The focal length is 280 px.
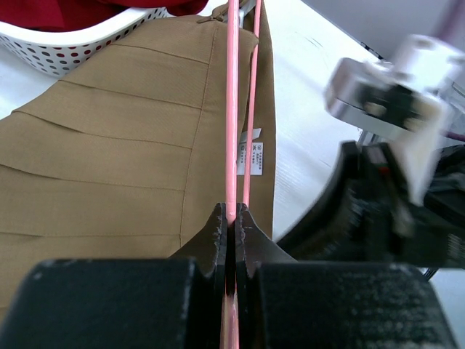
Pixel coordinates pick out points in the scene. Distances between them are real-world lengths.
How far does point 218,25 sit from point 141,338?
0.279m

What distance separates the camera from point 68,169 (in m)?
0.232

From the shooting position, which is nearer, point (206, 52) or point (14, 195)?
point (14, 195)

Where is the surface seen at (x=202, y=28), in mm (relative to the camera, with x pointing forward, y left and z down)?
(261, 31, -133)

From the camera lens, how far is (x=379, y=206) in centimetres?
14.3

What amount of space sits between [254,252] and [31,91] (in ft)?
1.034

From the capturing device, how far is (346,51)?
45.1 centimetres

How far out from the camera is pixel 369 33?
0.508m

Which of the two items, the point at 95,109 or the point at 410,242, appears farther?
the point at 95,109

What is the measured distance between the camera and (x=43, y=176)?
0.226m

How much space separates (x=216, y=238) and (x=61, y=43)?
22.5cm

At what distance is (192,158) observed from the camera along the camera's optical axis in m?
0.256

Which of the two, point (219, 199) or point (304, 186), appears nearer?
point (219, 199)

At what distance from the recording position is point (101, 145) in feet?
0.792

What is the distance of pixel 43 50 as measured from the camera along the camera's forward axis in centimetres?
24.5

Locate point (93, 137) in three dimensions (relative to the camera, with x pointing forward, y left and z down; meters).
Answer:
(0.241, 0.122, -0.031)

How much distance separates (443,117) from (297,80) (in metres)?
0.294
